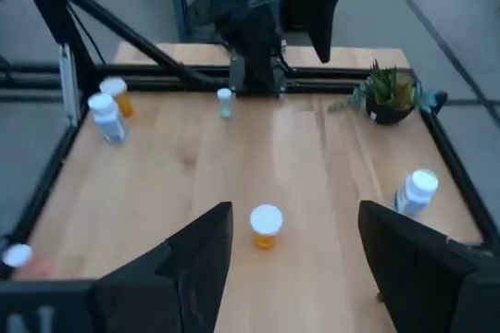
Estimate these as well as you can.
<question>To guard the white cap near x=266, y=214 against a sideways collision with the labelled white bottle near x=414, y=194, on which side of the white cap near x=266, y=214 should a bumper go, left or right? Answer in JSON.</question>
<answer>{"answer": "right"}</answer>
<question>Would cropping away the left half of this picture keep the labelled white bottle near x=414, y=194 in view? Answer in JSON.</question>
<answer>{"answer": "yes"}</answer>
